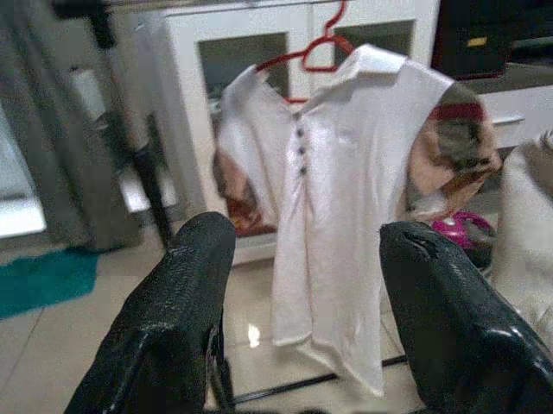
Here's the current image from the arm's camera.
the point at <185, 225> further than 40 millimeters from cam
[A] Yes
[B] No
A
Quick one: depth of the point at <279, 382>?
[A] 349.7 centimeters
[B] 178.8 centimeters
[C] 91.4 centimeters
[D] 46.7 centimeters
C
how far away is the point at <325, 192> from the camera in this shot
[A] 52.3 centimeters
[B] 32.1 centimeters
A
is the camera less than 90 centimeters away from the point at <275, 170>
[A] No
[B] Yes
B
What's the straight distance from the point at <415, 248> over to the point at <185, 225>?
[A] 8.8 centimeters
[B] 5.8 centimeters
B
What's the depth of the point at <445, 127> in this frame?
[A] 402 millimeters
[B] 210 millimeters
A
